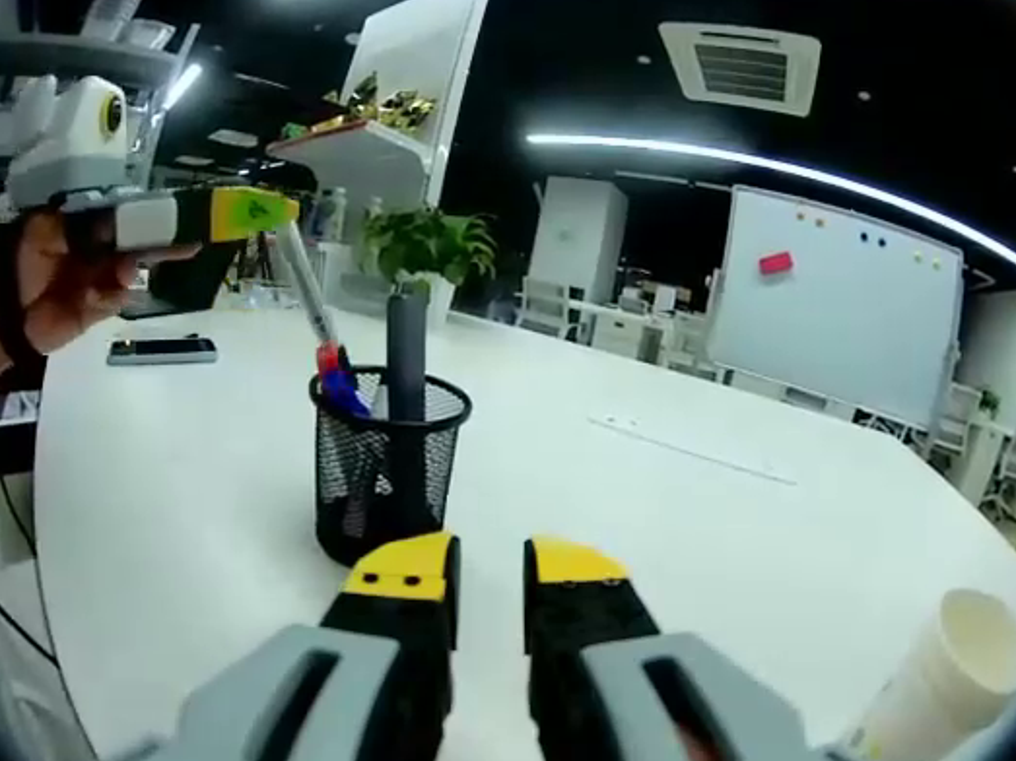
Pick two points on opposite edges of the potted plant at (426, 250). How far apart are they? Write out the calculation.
Actual size ≈ 24.3 cm
Edges: (392, 282), (463, 216)
Apparent size = √((463 − 392)² + (282 − 216)²) = 97 px
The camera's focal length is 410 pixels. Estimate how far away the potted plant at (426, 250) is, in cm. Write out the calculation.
Depth = focal length × actual size / apparent size = 410 × 24.3 / 97 = 102.7 cm
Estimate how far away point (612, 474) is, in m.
0.382
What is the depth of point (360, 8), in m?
2.238
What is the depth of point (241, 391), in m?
0.400
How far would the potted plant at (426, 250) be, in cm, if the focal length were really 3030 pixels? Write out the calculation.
Depth = focal length × actual size / apparent size = 3030 × 24.3 / 97 = 759.1 cm
